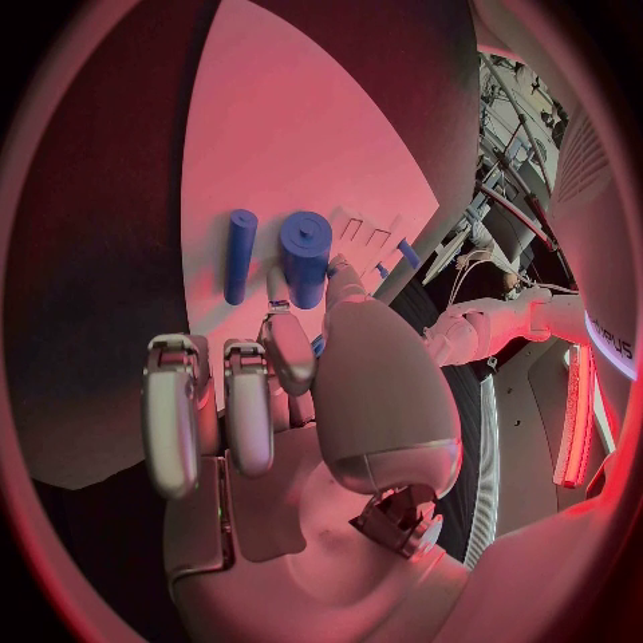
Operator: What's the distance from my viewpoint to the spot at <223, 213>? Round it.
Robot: 3 in or so.
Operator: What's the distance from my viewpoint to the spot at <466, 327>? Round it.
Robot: 12 in or so.
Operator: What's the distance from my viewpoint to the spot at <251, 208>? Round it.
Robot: 3 in or so.
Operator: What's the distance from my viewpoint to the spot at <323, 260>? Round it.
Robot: 4 in or so.
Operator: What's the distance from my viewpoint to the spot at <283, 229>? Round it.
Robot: 4 in or so.
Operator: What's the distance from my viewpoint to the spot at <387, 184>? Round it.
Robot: 6 in or so.
